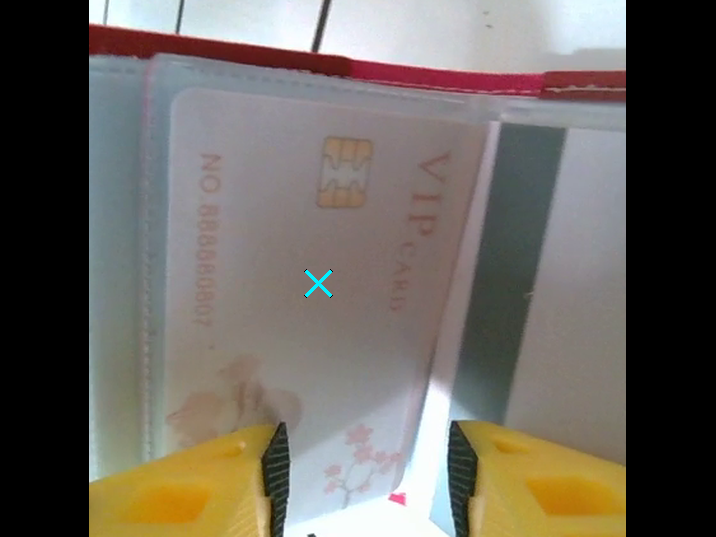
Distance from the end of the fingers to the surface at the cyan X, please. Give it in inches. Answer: 1.3 in
